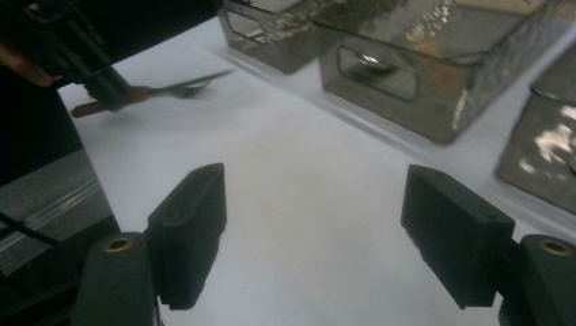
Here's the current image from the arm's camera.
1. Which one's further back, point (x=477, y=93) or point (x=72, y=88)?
point (x=72, y=88)
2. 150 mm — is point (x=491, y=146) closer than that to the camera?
no
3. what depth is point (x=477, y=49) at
326 mm
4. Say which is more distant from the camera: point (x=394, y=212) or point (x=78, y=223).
point (x=78, y=223)
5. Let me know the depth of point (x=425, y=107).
234 mm
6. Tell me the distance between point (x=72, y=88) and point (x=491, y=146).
544 mm
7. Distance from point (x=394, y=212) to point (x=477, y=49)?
238 mm
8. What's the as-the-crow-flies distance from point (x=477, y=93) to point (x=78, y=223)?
1348 mm
